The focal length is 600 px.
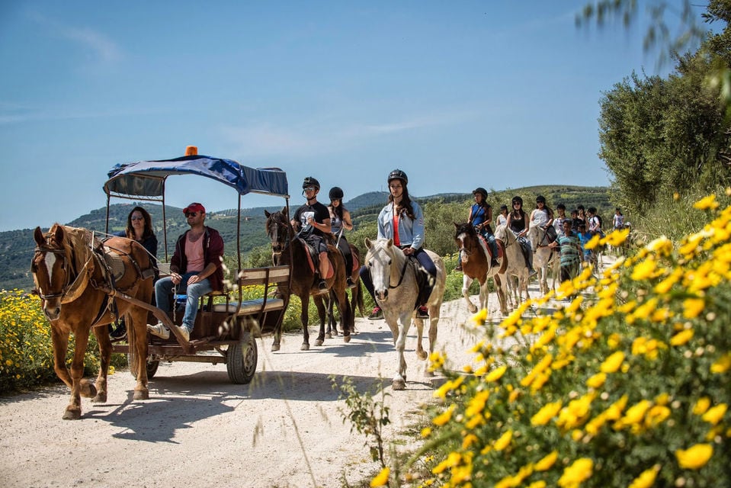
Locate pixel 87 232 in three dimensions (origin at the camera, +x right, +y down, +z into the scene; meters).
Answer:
(-3.42, -0.15, 7.37)

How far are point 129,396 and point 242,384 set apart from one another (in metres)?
1.56

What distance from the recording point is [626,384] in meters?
2.14

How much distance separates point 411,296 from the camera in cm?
810

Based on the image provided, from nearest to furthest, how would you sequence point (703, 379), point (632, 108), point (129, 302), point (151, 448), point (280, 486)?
point (703, 379)
point (280, 486)
point (151, 448)
point (129, 302)
point (632, 108)

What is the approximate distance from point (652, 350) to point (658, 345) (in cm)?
4

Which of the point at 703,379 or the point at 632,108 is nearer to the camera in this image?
the point at 703,379

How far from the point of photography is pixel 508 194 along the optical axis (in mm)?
52312

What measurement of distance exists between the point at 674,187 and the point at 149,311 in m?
15.2

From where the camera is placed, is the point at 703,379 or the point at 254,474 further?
the point at 254,474

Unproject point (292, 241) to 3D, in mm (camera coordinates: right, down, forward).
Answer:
(-1462, -53, 11961)

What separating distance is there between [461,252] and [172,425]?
7.93 metres

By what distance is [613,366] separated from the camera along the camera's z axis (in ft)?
6.59

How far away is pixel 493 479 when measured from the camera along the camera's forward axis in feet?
7.84

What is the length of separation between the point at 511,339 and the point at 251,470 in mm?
6038

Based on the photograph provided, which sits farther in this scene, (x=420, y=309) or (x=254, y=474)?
(x=420, y=309)

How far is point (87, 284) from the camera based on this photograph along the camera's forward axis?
7.06m

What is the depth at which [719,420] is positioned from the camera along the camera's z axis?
6.05 ft

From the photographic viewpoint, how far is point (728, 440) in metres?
1.86

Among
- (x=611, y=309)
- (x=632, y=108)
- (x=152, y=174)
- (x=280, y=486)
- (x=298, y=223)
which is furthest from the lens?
(x=632, y=108)

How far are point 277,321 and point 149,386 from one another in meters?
2.20

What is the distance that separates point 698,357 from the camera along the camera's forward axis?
205 cm

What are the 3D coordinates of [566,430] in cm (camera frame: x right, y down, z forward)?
(69, 64, 206)
